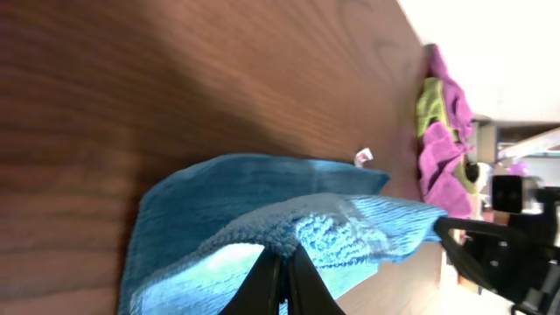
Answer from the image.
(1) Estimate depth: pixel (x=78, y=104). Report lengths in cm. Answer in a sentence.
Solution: That's 11.4 cm.
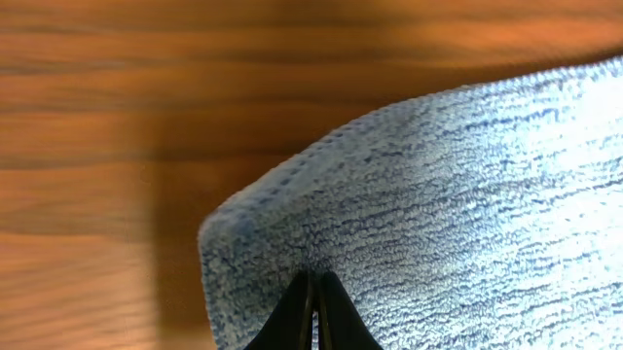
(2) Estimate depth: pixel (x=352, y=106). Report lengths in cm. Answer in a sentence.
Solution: That's 9.3 cm.
